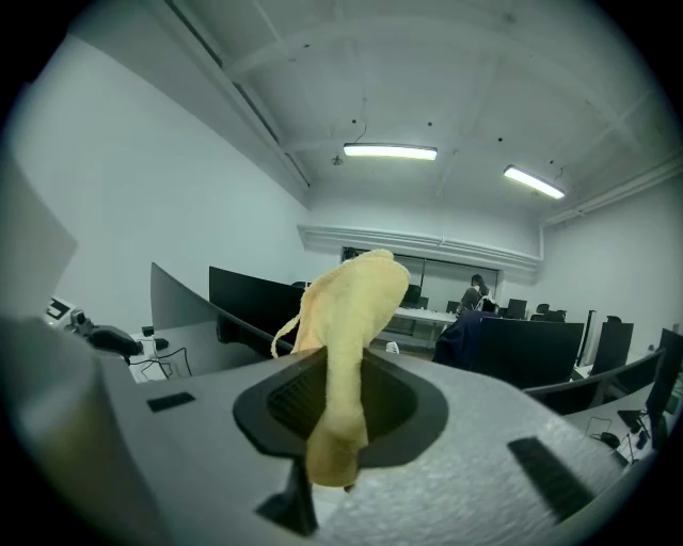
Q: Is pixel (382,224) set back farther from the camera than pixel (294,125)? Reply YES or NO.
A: YES
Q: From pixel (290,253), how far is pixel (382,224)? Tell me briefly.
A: The 3D distance between pixel (290,253) and pixel (382,224) comes to 1.97 m.
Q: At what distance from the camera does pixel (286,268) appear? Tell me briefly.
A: The depth of pixel (286,268) is 3.03 m.
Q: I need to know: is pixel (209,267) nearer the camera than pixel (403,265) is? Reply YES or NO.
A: YES
